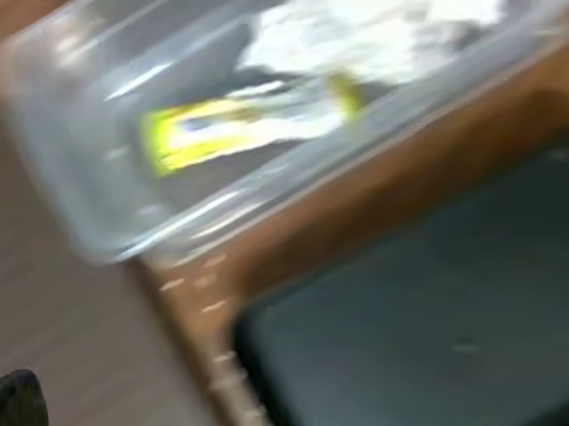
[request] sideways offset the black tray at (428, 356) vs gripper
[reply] Right by 7.5 centimetres.
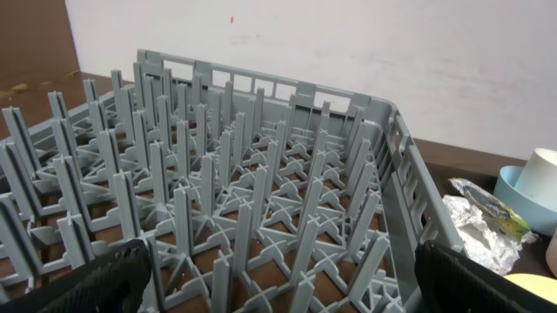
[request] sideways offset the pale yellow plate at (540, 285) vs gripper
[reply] Right by 27.0 centimetres.
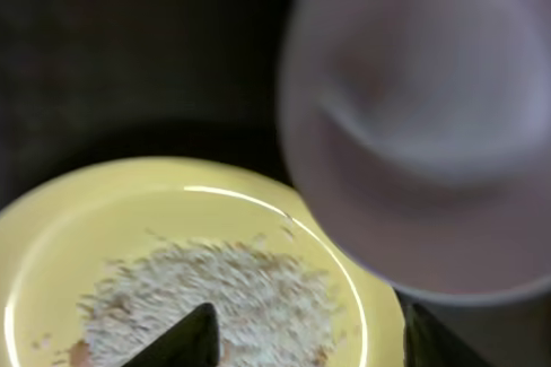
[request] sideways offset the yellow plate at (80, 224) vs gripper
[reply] Left by 8.9 centimetres.
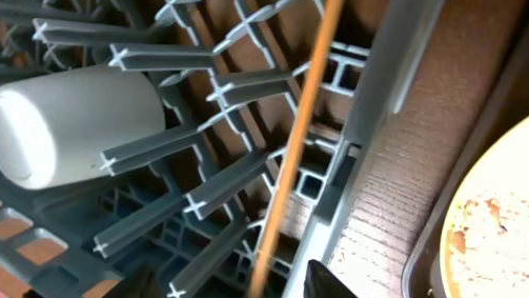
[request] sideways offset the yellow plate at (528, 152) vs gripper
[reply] Right by 14.3 centimetres.
